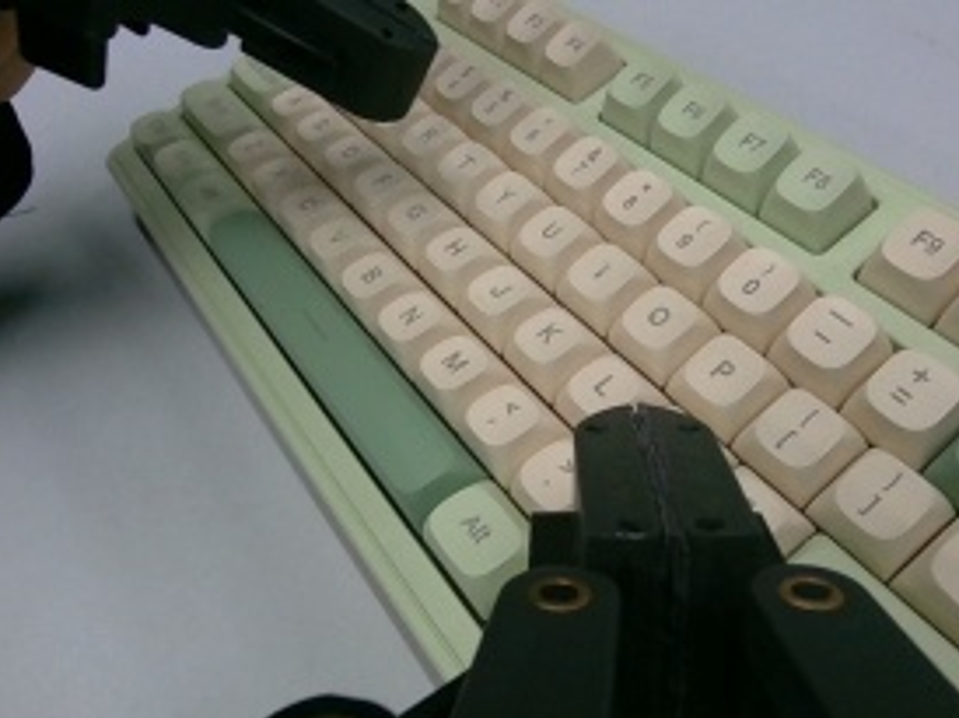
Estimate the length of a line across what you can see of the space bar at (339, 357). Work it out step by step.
Physical size ≈ 1.7 cm
Endpoints: (308, 383), (365, 336)
Size in pixels = √((365 − 308)² + (383 − 336)²) = 74 px
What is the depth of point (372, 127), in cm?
22.1
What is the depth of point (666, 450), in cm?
9.5
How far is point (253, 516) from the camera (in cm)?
18.7
